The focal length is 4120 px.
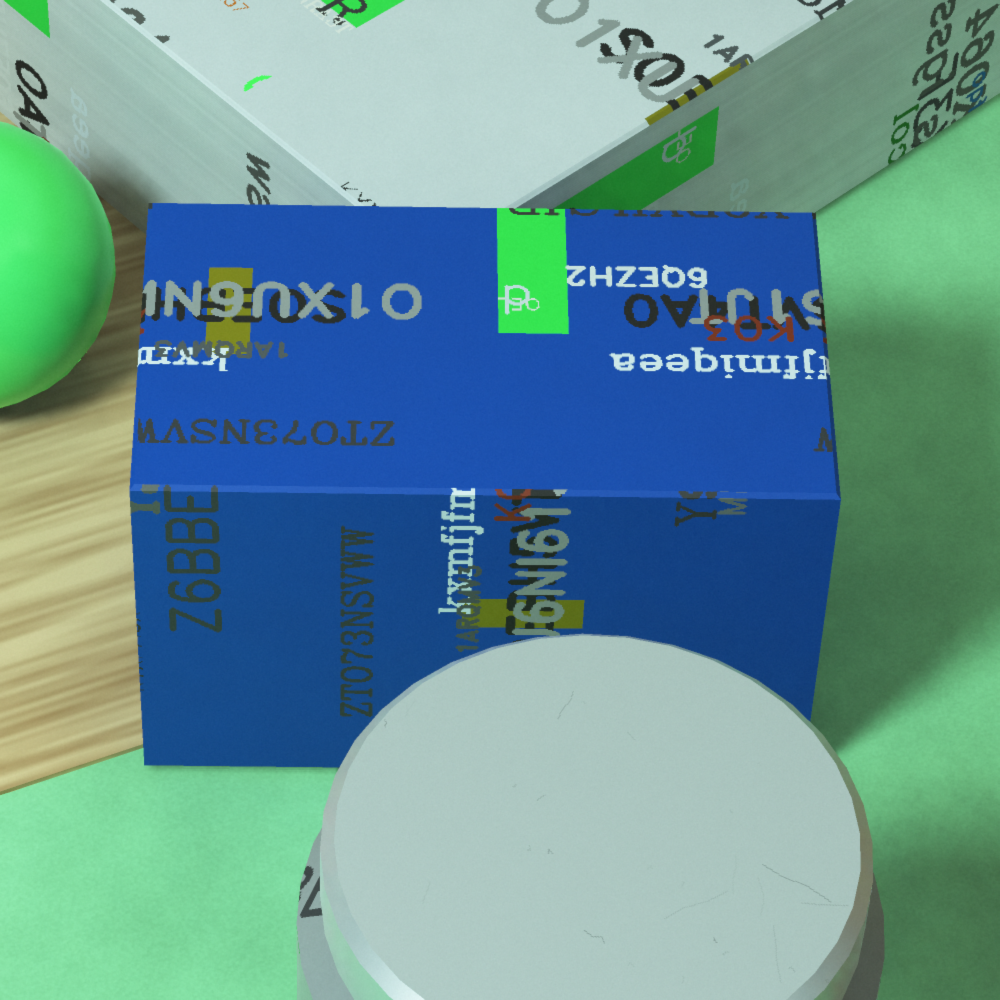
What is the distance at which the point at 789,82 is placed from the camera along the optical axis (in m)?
0.817

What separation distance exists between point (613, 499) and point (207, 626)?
0.255 feet

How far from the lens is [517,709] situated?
1.998ft

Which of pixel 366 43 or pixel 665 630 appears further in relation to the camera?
pixel 366 43

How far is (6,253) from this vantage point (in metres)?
0.772

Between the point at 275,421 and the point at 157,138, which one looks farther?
the point at 157,138

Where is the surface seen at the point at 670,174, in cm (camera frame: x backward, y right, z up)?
(-80.5, 3.3, 6.4)

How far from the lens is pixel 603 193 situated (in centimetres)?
79.2

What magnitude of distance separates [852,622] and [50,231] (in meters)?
0.169

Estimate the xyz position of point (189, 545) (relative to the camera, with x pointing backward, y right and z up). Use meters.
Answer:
(-0.708, -0.053, -0.008)

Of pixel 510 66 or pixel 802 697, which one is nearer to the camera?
pixel 802 697

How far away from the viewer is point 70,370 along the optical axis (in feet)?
2.624

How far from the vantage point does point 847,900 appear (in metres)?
0.588

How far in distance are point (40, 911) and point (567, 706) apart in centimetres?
15.9

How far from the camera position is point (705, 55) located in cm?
80.2

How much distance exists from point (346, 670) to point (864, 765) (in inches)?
3.94

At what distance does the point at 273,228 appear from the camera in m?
0.739

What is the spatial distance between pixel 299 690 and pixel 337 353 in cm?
6.3

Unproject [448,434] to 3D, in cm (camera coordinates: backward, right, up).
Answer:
(-70.7, -0.9, 1.1)

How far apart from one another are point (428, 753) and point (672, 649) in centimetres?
4.2

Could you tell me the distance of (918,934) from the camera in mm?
735
